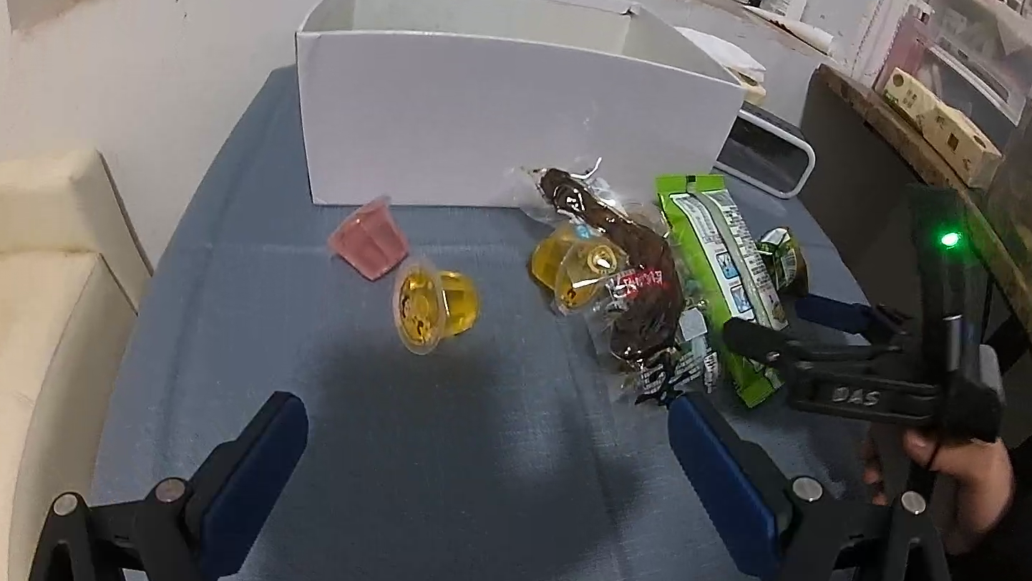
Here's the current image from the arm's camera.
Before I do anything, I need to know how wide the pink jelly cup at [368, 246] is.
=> 37mm.
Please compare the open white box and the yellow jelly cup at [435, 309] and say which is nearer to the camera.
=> The yellow jelly cup.
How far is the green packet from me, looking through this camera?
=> 236mm.
